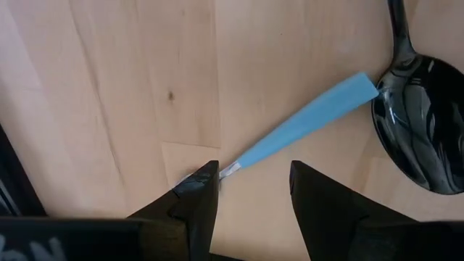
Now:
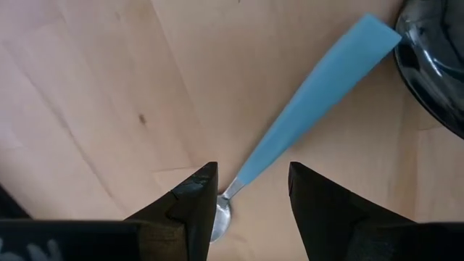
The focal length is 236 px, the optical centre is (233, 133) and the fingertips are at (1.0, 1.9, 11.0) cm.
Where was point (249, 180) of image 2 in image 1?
[246, 165]
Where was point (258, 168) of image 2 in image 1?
[256, 157]
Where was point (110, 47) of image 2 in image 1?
[166, 33]
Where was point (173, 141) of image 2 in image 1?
[191, 121]
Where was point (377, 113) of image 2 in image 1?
[350, 138]
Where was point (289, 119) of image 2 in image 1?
[291, 126]
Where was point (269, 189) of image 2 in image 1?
[262, 174]
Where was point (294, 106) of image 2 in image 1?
[298, 117]
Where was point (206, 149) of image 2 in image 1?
[216, 133]
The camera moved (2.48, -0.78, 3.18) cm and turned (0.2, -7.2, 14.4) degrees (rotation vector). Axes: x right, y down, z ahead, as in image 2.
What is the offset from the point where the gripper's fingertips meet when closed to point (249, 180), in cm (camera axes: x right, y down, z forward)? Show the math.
Match in image 1: (246, 165)
Lens distortion: small
With the camera's turn undone = (246, 165) rotated by (-0.2, 7.2, -14.4) degrees = (284, 158)
Parallax in x = 284 - 249 = 35 px
Pixels from centre = 284 - 233 = 51 px
Depth = (focal length · move right - pixels from centre · move ahead) / parallax = (236 · 2.48 - 51 · 3.18) / 35 = (585.28 - 162.18) / 35 = 423.1 / 35 = 12.1 cm
Right of the camera = (x - centre x) · depth / focal length = (249 - 233) · 12.1 / 236 = 0.8 cm
Down from the camera = (y - centre y) · depth / focal length = (180 - 133) · 12.1 / 236 = 2.4 cm
From the fingertips = (right, down, depth) - fingertips = (0.8, 2.4, 12.1) - (1.0, 1.9, 11.0) = (-0.2, 0.5, 1.1) cm
Between the fingers? maybe
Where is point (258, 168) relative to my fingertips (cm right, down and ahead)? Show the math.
Match in image 1: (256, 157)
Lens distortion: small
With the camera's turn undone = (256, 157) rotated by (-0.2, 7.2, -14.4) degrees = (292, 148)
Parallax in x = 292 - 258 = 34 px
Pixels from centre = 292 - 233 = 59 px
Depth = (focal length · move right - pixels from centre · move ahead) / parallax = (236 · 2.48 - 59 · 3.18) / 34 = (585.28 - 187.62) / 34 = 397.66 / 34 = 11.7 cm
Right of the camera = (x - centre x) · depth / focal length = (258 - 233) · 11.7 / 236 = 1.2 cm
Down from the camera = (y - centre y) · depth / focal length = (168 - 133) · 11.7 / 236 = 1.7 cm
From the fingertips = (right, down, depth) - fingertips = (1.2, 1.7, 11.7) - (1.0, 1.9, 11.0) = (0.2, -0.2, 0.7) cm
Between the fingers? maybe
